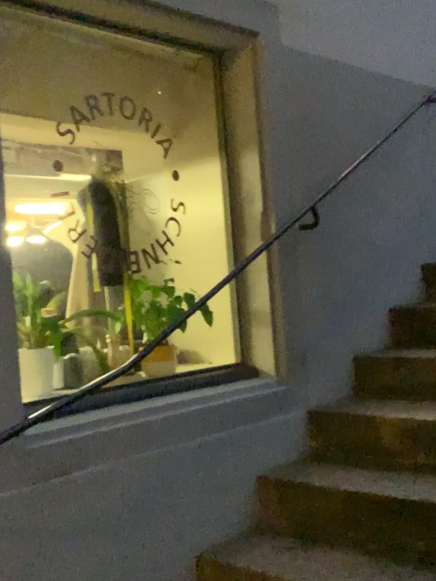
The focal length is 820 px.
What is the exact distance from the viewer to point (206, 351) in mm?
3231

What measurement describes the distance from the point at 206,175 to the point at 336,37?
80 centimetres

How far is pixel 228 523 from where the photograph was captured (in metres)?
2.74

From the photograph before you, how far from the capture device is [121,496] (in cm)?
239

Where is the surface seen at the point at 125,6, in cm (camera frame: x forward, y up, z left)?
(259, 90, 29)

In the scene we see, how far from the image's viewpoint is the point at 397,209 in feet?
12.0

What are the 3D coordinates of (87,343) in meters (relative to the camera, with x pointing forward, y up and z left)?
(2.90, -0.19, 0.46)

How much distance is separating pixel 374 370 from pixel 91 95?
1.51m

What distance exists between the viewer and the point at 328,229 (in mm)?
3256

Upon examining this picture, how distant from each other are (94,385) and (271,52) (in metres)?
1.43

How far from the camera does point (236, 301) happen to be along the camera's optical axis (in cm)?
307

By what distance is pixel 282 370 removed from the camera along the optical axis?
3.01 metres

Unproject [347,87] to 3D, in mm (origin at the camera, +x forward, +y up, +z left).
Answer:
(3414, 853, -544)

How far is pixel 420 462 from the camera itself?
8.74 feet

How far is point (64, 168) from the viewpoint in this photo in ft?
12.2

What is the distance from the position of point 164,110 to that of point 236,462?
142 cm
